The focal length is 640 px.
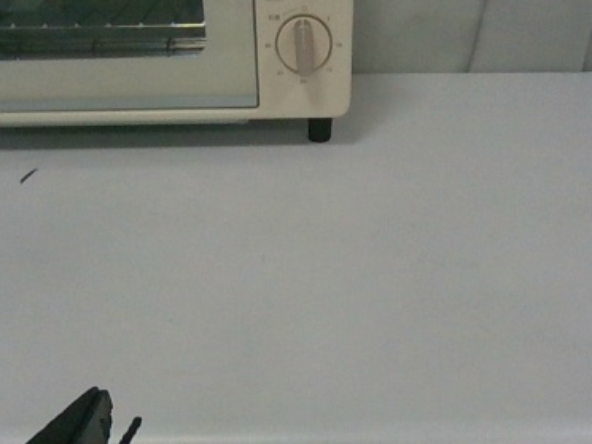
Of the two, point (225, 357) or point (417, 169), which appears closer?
point (225, 357)

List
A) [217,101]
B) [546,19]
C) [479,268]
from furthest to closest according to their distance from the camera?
[546,19] → [217,101] → [479,268]

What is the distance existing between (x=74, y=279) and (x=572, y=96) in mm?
533

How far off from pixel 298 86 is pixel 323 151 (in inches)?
2.62

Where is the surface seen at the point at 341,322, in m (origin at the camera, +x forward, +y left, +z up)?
(0.337, -0.024, -0.054)

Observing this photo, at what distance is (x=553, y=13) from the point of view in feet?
2.038

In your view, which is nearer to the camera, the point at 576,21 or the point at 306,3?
the point at 306,3

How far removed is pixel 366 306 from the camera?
13.72 inches

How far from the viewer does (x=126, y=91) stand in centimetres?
47.7

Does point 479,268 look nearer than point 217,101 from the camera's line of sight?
Yes

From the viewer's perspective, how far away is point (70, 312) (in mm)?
344

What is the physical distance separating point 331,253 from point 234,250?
0.060 metres

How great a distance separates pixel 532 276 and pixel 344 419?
161 mm

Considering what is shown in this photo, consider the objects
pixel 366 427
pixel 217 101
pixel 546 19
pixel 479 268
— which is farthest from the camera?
pixel 546 19

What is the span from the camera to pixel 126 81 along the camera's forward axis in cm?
47.3

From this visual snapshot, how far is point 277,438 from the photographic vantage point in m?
0.272

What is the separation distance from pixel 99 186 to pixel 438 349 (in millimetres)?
280

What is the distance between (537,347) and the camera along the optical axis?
319 mm

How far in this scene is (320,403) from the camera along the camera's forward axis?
0.289 m

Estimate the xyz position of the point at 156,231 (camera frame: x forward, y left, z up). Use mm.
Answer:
(415, 91, -6)

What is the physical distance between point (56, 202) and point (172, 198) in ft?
0.270

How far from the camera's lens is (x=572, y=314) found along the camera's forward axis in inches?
13.41

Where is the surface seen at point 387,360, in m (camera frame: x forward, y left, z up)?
(0.312, -0.045, -0.069)
